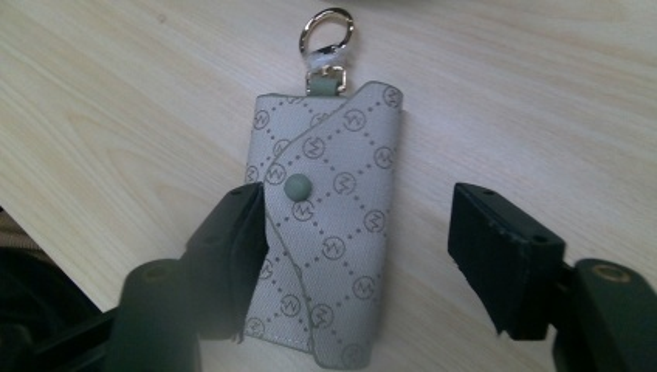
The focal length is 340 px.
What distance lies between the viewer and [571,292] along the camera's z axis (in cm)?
6.7

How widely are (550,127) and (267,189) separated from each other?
11.3 cm

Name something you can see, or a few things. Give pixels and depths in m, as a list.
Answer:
- pouch (326, 225): 0.125 m
- clasp (326, 31): 0.161 m
- snap button (298, 186): 0.126 m

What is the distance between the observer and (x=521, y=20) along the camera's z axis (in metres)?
0.138

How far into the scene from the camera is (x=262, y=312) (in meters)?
0.133

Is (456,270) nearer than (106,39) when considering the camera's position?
Yes

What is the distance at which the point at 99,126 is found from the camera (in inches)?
7.66

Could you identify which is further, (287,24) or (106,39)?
(106,39)

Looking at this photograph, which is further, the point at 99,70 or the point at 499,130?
the point at 99,70

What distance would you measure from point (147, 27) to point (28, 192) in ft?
0.408

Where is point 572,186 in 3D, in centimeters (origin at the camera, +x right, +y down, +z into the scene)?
(9.3, 0.0, 12.7)

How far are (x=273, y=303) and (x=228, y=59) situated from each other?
124 mm

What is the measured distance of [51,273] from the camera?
25.8 cm

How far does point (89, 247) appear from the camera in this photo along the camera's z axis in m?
0.185

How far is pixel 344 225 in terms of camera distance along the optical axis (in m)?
0.124

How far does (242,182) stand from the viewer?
16.4cm

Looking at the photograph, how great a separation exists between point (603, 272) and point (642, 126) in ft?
0.301

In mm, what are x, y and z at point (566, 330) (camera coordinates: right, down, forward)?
(48, 29, 67)
